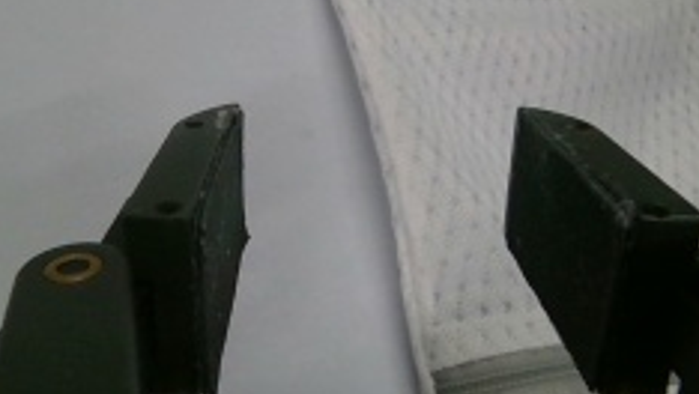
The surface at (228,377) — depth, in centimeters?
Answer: 14.5 centimeters
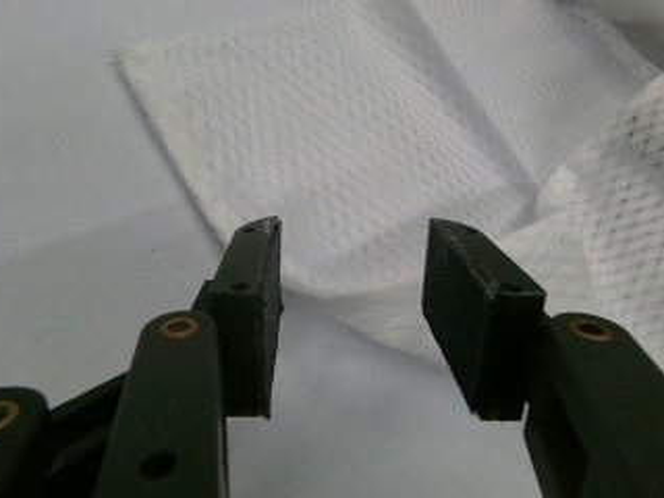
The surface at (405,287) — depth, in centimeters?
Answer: 16.4 centimeters
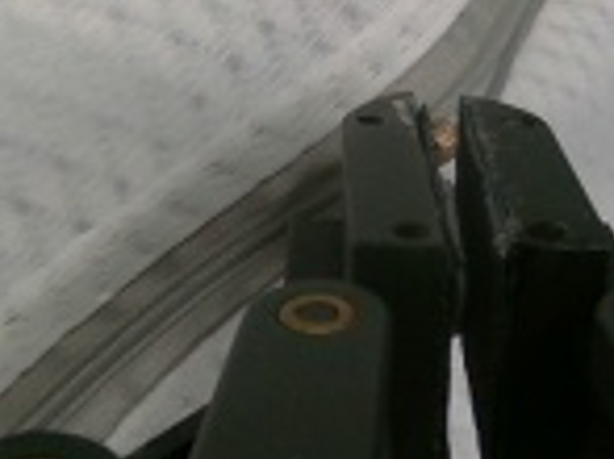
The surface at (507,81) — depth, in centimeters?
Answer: 16.2 centimeters
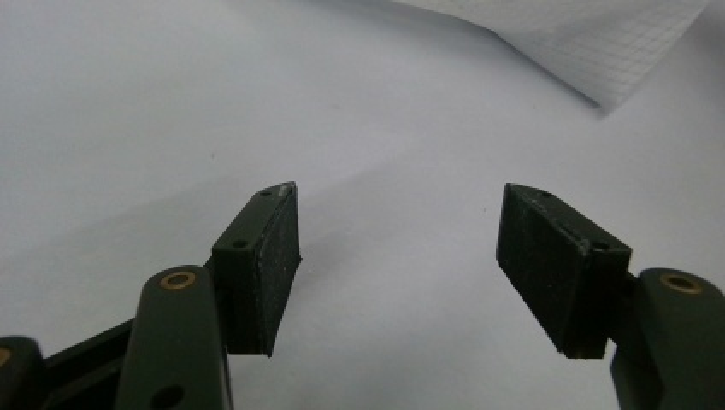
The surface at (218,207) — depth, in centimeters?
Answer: 13.6 centimeters
